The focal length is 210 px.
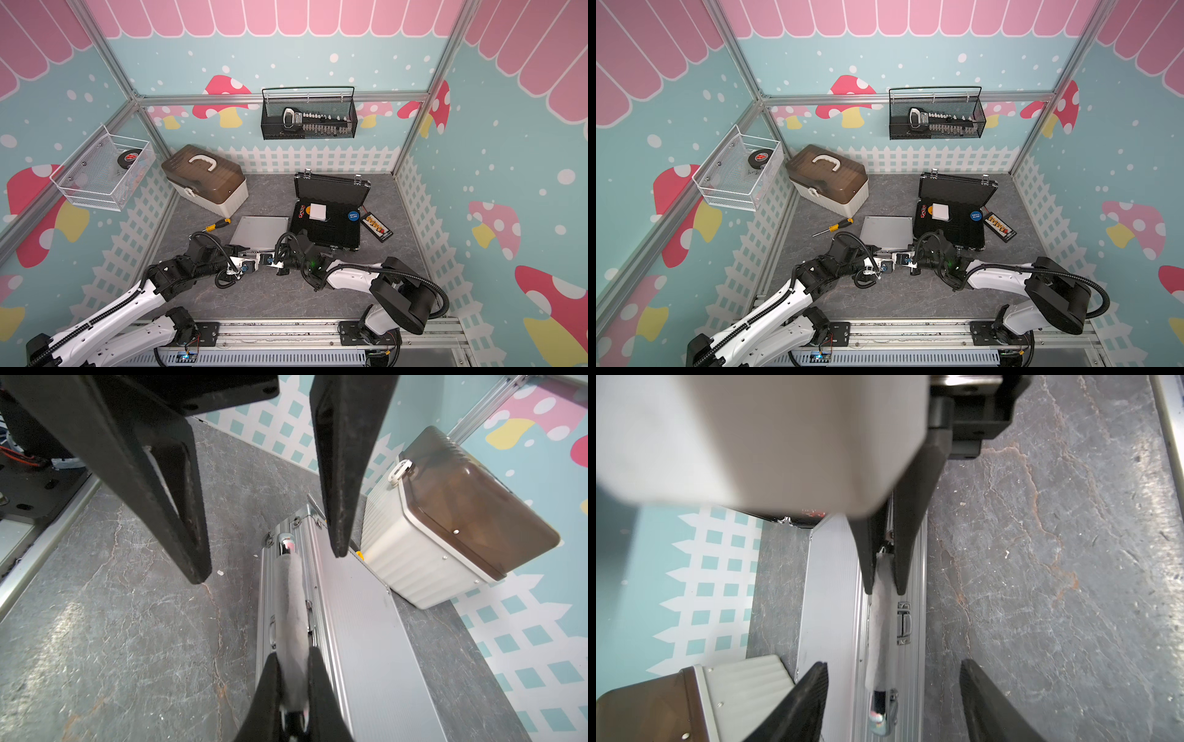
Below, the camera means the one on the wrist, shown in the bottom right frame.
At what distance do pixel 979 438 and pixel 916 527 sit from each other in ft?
0.170

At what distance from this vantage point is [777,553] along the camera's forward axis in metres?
0.486

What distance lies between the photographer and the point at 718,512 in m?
0.525

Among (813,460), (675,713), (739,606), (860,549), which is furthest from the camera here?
(739,606)

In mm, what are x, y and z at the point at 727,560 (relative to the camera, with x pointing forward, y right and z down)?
(530, -427, 18)

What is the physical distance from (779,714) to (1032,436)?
28.1 centimetres

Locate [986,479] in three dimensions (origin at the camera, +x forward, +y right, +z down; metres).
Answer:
(0.232, 0.104, -0.077)

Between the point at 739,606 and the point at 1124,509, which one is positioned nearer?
the point at 1124,509

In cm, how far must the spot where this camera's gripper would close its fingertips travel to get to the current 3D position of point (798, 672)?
33.0

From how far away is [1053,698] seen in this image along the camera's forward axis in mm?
174

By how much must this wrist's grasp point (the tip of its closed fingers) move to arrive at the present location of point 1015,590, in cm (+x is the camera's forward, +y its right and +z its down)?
(10.5, 11.9, -1.6)

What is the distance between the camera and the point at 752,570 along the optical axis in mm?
570

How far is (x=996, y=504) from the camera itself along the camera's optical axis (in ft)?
0.727

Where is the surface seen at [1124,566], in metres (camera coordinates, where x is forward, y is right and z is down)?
(0.161, 0.182, 0.010)

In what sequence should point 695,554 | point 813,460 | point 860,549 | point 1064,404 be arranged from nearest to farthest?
point 813,460
point 860,549
point 1064,404
point 695,554

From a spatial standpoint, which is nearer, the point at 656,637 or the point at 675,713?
the point at 675,713

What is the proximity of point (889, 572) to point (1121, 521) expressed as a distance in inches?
7.68

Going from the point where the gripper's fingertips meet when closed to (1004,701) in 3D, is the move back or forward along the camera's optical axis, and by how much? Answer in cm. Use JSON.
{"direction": "back", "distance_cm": 3.1}

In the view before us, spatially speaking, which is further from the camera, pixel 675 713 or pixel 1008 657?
pixel 675 713

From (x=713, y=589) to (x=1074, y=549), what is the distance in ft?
2.239

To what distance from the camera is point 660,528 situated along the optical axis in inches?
17.40

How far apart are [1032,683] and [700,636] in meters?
0.642

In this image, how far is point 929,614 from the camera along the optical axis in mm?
247

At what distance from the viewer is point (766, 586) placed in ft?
1.622

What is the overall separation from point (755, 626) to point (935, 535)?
49.9 cm

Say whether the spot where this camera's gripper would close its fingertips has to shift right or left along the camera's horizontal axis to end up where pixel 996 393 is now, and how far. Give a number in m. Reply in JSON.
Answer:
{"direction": "right", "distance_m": 0.039}

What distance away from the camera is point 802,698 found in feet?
0.242
